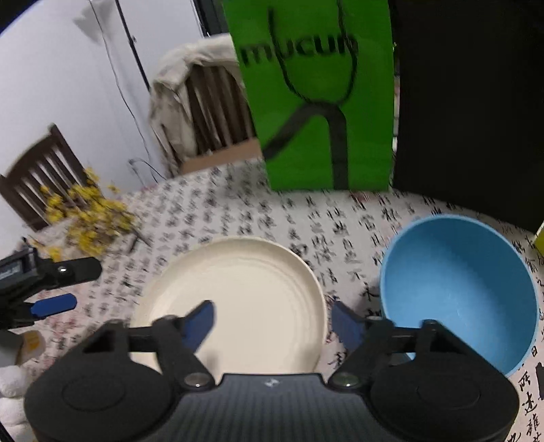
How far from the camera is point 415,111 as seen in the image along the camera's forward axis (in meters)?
0.228

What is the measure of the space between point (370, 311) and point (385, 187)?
7.42 inches

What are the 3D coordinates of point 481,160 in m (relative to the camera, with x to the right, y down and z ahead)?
(0.258, -0.105, 0.219)

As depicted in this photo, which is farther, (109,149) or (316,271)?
(109,149)

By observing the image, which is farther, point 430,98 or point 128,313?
point 128,313

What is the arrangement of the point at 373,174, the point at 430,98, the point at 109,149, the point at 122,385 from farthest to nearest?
the point at 109,149, the point at 373,174, the point at 430,98, the point at 122,385

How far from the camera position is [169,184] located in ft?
1.528

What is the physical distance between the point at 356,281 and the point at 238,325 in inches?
5.13

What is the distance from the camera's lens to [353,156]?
305 mm

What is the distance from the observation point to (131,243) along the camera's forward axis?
1.218 ft

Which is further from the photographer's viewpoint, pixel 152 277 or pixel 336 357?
pixel 152 277

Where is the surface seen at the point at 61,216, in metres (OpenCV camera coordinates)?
(-0.328, -0.045, 0.289)

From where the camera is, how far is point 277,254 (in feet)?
0.914

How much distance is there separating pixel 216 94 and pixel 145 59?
741 mm

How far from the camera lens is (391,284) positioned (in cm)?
19.3

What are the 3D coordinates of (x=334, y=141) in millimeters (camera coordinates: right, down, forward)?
(77, -132, 295)

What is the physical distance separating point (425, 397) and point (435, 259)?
0.680ft

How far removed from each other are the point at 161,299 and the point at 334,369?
0.203 meters

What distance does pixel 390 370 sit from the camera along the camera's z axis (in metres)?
0.055

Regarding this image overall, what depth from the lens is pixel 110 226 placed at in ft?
1.184

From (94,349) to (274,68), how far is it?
29.5 cm

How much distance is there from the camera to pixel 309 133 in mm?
293

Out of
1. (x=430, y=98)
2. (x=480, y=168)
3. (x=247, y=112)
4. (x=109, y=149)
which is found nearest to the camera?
(x=430, y=98)
